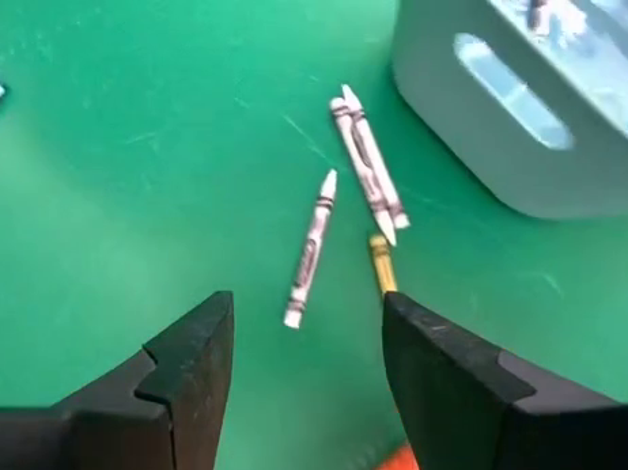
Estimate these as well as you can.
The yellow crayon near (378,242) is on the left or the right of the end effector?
right
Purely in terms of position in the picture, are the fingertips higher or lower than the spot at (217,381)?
higher
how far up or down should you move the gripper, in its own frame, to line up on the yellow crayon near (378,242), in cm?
down by 3.1 centimeters
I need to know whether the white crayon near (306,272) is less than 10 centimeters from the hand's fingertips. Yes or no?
no
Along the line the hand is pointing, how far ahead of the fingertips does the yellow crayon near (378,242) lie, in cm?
13.7 centimeters
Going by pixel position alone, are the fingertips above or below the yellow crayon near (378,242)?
below
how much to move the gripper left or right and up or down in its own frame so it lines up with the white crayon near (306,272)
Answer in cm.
right by 0.8 centimeters, down by 4.8 centimeters
